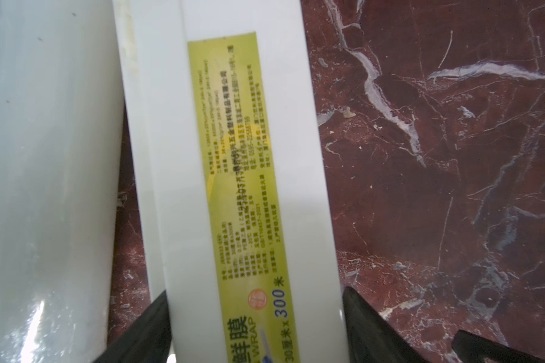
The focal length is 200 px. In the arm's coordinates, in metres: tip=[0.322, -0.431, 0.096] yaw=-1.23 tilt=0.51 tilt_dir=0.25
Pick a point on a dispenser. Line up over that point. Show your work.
Dispenser: at (295, 158)
Going straight down, the gripper lands at: (257, 295)
Error right in the picture ≈ 0.014 m
Error up in the picture ≈ 0.058 m
Picture right, in the arm's axes = (cos(yaw), sin(yaw)) = (cos(-1.23), sin(-1.23)) = (0.334, -0.942)
Picture up, in the arm's axes = (-sin(yaw), cos(yaw)) = (0.942, 0.334)
Move = error right · picture right + error up · picture up = 0.014 · (0.334, -0.942) + 0.058 · (0.942, 0.334) = (0.059, 0.006) m
New position = tip + move = (0.322, -0.431) + (0.059, 0.006) = (0.381, -0.425) m
Length of the move = √(0.059² + 0.006²) = 0.059 m
Lined up to begin with (within 0.02 m)? 0.059 ≥ 0.02, so no
